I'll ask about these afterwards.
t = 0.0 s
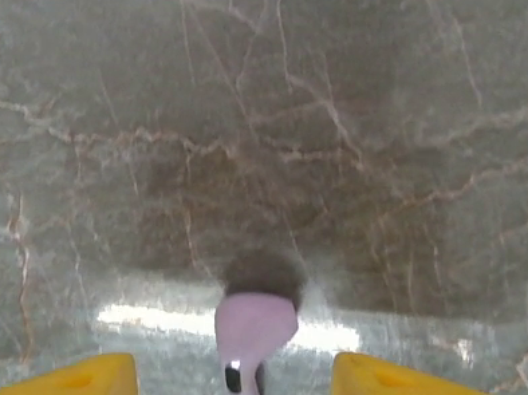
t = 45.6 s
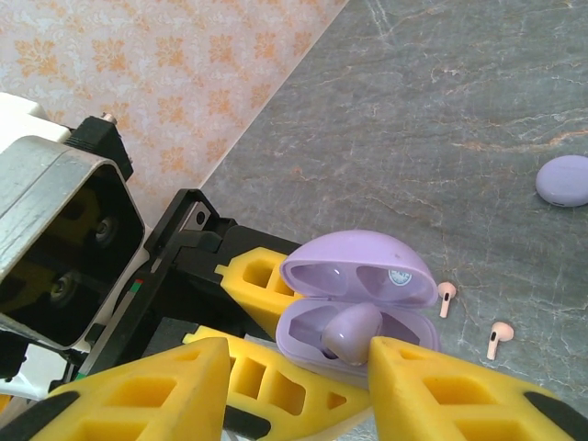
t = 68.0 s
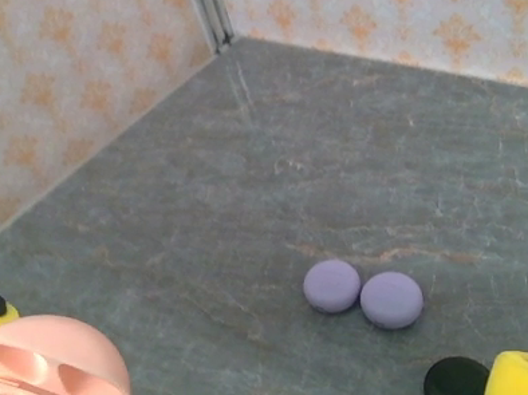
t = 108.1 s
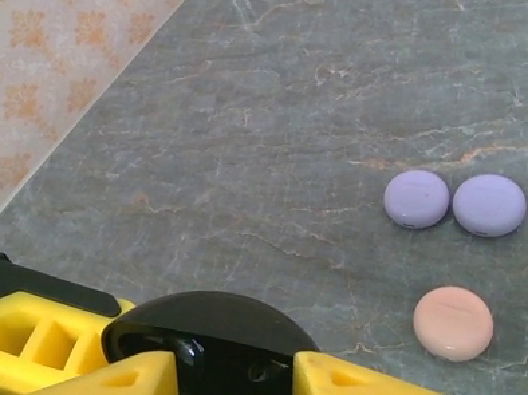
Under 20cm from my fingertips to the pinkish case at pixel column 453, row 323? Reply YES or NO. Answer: NO
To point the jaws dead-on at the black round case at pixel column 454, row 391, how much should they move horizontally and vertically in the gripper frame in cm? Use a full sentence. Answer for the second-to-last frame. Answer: Centering the claw on the black round case at pixel column 454, row 391 means moving it 15.2cm to the right and 21.4cm down.
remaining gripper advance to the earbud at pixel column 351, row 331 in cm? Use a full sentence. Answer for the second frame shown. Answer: The forward offset of the earbud at pixel column 351, row 331 from the gripper's fingertips along the gripper's pointing direction is 0.7cm.
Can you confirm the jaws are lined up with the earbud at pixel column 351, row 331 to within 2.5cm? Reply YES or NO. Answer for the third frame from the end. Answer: YES
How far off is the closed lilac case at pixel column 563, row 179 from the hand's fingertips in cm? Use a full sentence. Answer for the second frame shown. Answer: Measured from the fingertips, the closed lilac case at pixel column 563, row 179 is 33.2cm away.
